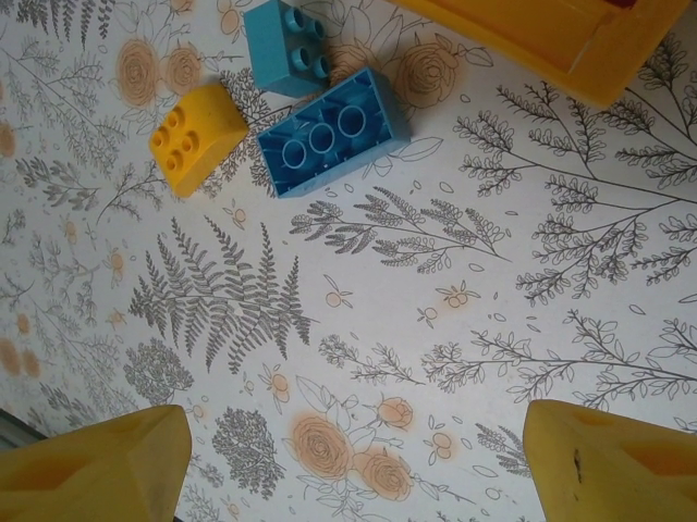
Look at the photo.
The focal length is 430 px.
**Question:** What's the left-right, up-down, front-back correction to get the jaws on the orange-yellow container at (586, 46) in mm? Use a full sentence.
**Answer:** The end effector reaches the orange-yellow container at (586, 46) with its fingertips after moving 66 mm right, 76 mm up and 64 mm forward.

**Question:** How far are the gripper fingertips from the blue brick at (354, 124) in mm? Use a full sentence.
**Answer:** The gap from the gripper tips to the blue brick at (354, 124) is around 127 mm.

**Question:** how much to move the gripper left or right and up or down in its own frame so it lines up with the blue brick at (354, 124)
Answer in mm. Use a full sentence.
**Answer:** The sideways and vertical offset from the gripper's axis to the blue brick at (354, 124) is 1 mm right and 48 mm up.

